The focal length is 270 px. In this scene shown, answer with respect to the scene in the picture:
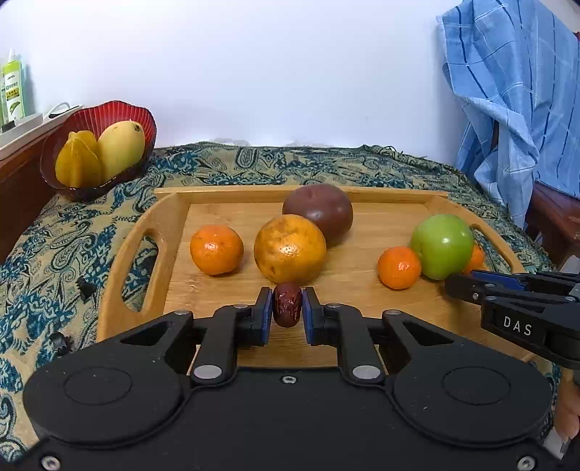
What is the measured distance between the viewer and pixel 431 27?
0.46 metres

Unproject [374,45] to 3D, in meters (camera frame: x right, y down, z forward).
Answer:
(0.198, -0.420, 0.494)

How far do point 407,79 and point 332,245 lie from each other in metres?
0.55

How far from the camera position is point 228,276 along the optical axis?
0.691 feet

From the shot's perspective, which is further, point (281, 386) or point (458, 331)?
point (458, 331)

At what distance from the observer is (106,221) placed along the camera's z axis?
0.860 feet

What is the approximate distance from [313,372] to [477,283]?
164 mm

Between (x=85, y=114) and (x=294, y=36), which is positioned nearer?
(x=85, y=114)

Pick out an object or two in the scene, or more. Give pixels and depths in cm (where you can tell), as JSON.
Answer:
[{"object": "red bowl", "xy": [143, 118]}, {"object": "mango", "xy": [120, 149], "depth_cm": 31.6}, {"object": "large orange", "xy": [289, 248], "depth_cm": 18.3}, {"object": "dark red date", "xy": [287, 303], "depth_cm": 12.9}, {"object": "wooden tray", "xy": [366, 301], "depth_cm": 20.1}]

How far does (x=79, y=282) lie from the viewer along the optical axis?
0.18 m

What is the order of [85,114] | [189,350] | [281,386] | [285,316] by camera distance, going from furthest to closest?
[85,114] → [285,316] → [189,350] → [281,386]

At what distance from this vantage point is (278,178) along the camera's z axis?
0.38m

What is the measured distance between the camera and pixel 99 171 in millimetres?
312

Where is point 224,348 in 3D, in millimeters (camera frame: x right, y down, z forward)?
(-18, 34, 71)

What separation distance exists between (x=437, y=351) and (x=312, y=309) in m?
0.06

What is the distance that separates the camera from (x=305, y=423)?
44mm

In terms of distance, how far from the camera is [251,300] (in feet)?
0.64

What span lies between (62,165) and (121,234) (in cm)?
16.6
